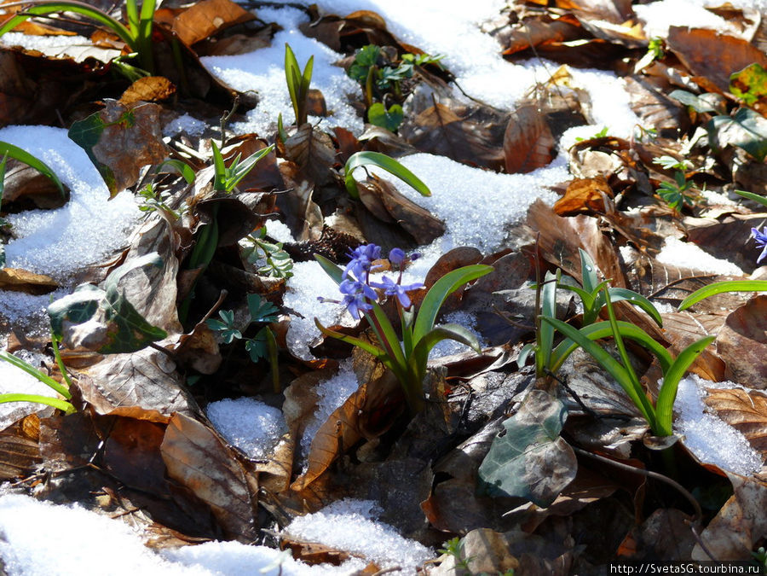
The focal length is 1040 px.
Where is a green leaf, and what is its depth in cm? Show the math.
Pixel: (530, 454)
Edges: (512, 496), (554, 398)
Apparent span = √((554 - 512)² + (496 - 398)²) = 107 px
Real span ≈ 5.5 cm
Depth = focal length × real span / apparent span = 1040 × 5.5 / 107 = 53.5 cm
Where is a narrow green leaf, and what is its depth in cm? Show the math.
Pixel: (605, 364)
Edges: (542, 317), (654, 414)
Apparent span = √((654 - 542)² + (414 - 317)²) = 148 px
Real span ≈ 7.8 cm
Depth = focal length × real span / apparent span = 1040 × 7.8 / 148 = 54.8 cm
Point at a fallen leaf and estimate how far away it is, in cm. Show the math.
Pixel: (211, 475)
Edges: (170, 419), (256, 537)
Apparent span = √((256 - 170)² + (537 - 419)²) = 146 px
Real span ≈ 7.8 cm
Depth = focal length × real span / apparent span = 1040 × 7.8 / 146 = 55.6 cm
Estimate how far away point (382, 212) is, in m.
0.76
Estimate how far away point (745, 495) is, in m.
0.54
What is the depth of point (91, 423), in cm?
58.2
